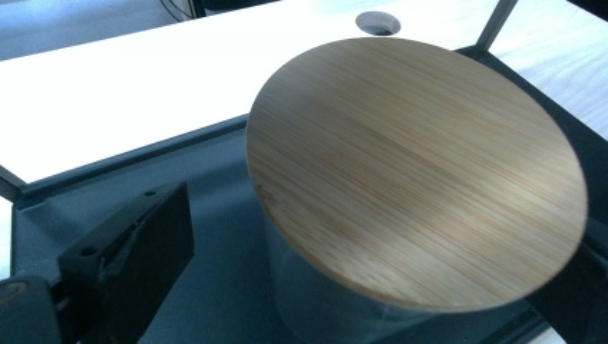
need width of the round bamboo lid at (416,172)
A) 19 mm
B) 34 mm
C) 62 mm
C) 62 mm

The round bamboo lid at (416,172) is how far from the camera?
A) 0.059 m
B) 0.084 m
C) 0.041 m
A) 0.059 m

